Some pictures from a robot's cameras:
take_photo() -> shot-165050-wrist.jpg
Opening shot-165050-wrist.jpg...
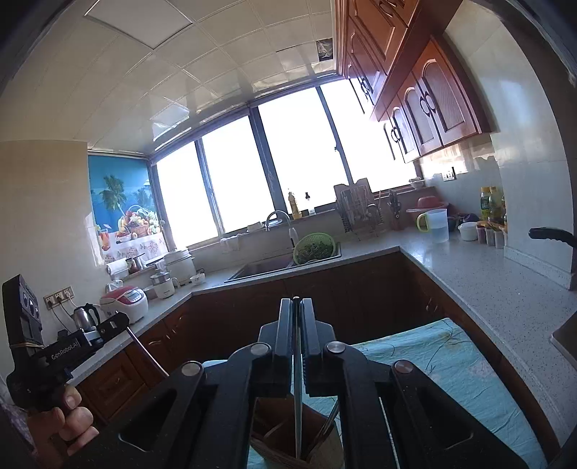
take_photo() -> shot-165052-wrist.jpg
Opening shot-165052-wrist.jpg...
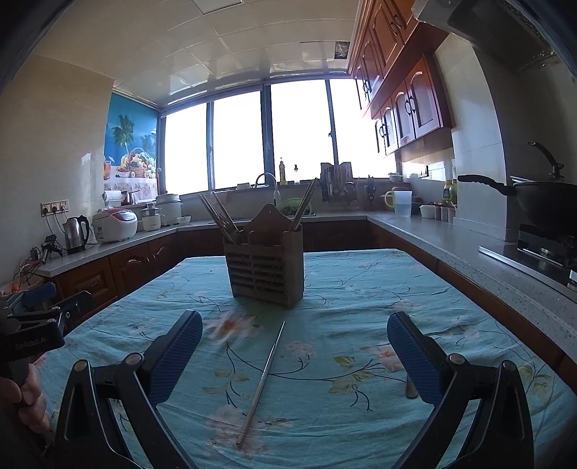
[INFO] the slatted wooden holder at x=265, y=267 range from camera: 1.3 feet.
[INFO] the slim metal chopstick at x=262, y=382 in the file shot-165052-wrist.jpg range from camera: 0.7 feet.
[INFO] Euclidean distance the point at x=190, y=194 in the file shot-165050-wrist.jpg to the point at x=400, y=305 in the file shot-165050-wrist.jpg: 7.1 feet.
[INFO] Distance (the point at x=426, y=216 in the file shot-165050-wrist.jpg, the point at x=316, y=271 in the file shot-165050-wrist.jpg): 2.3 feet.
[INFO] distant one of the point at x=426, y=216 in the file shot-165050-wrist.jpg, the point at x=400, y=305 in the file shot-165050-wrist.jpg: The point at x=400, y=305 in the file shot-165050-wrist.jpg.
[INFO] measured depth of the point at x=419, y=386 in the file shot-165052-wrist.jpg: 0.2 feet.
